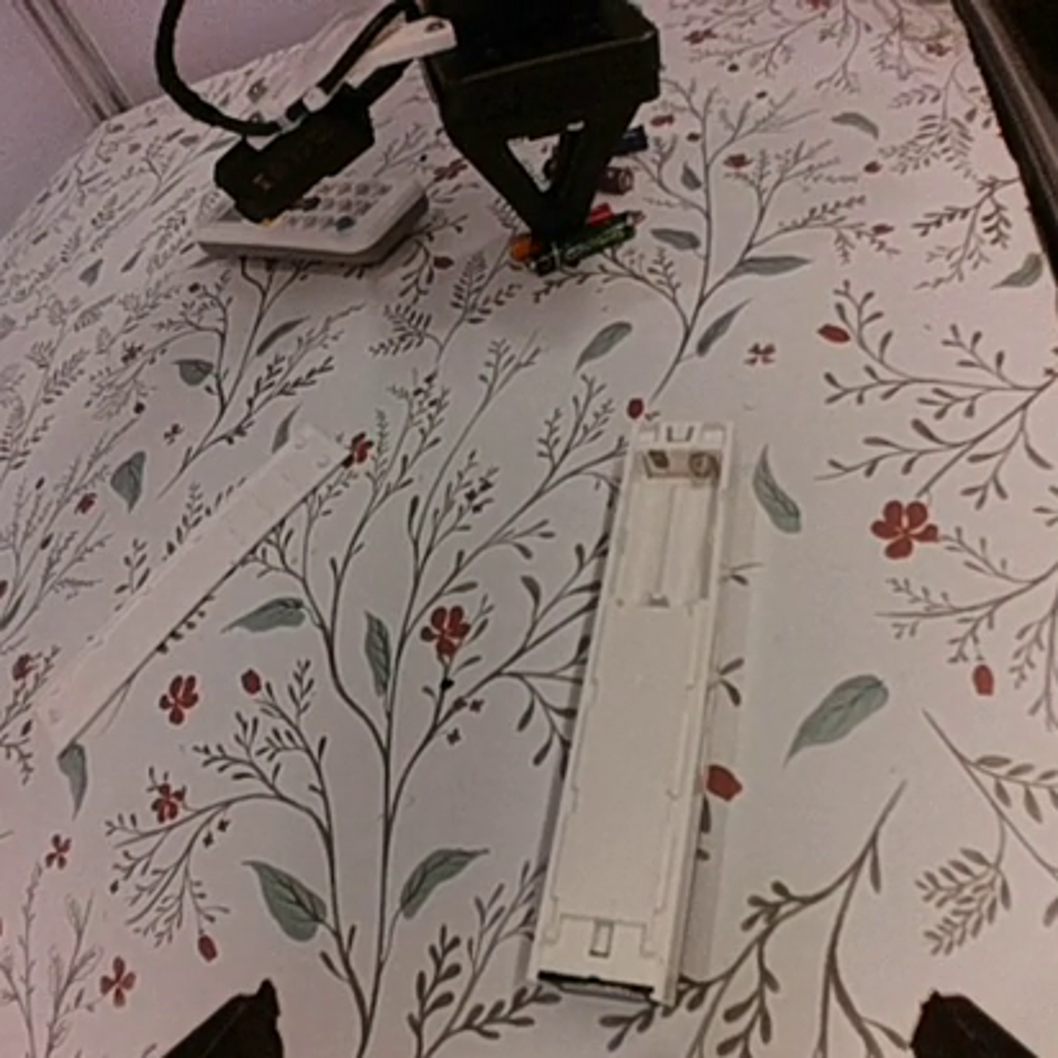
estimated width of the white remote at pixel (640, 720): 3 centimetres
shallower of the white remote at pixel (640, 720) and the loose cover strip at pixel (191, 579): the white remote
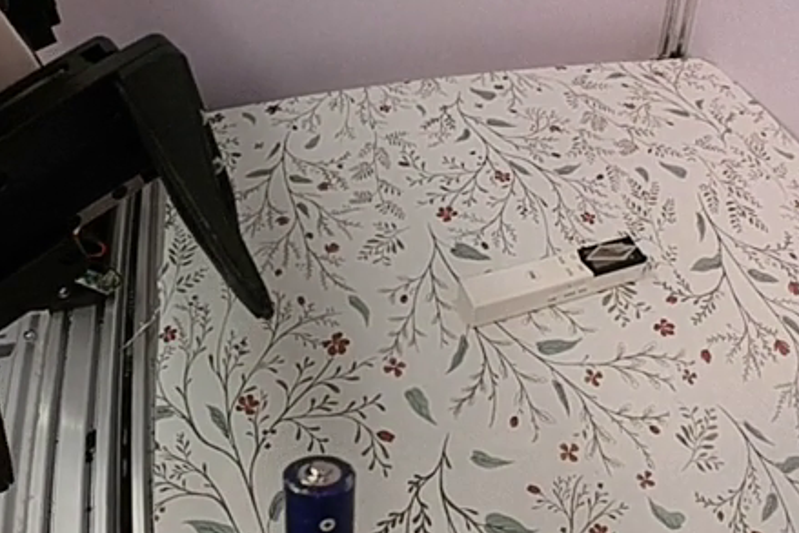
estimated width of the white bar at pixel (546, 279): 3 centimetres
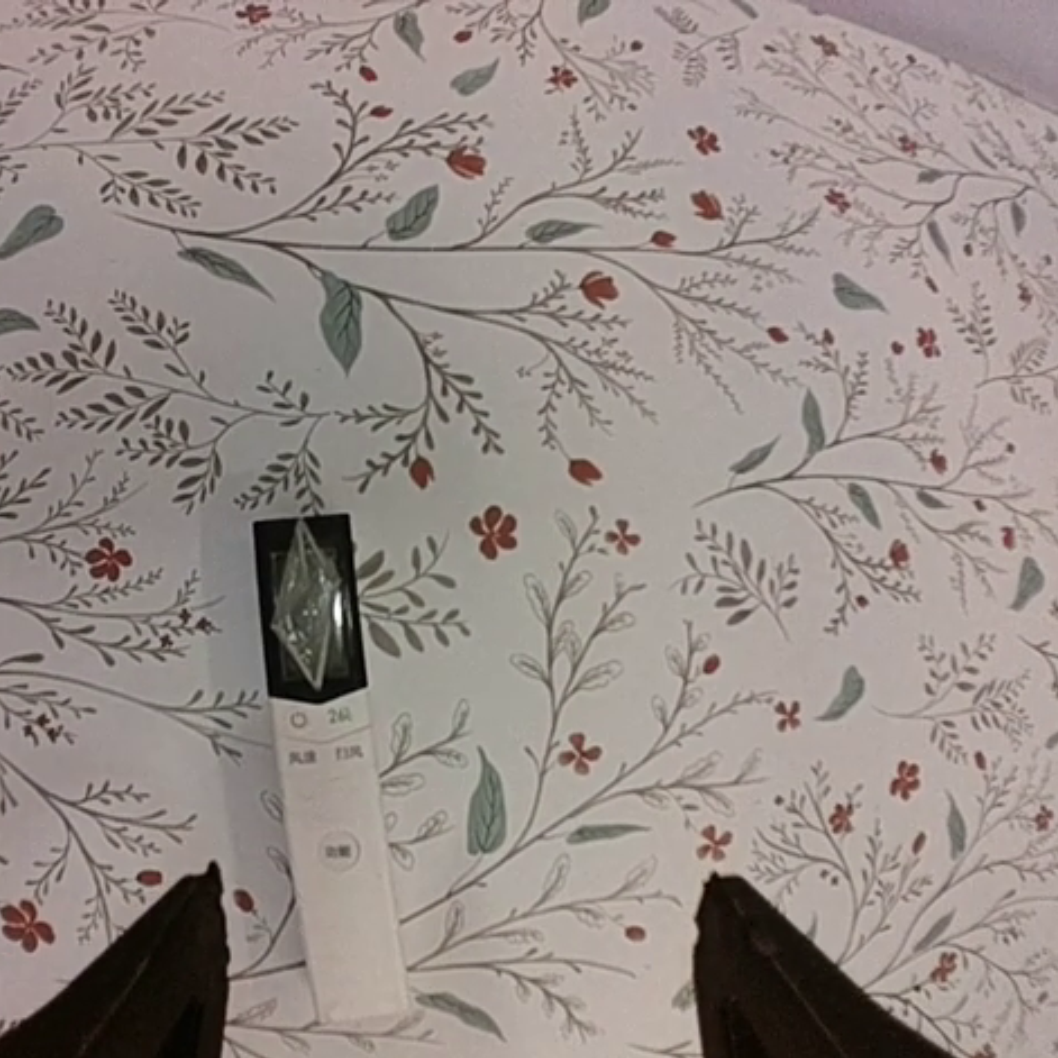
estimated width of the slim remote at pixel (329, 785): 3 centimetres
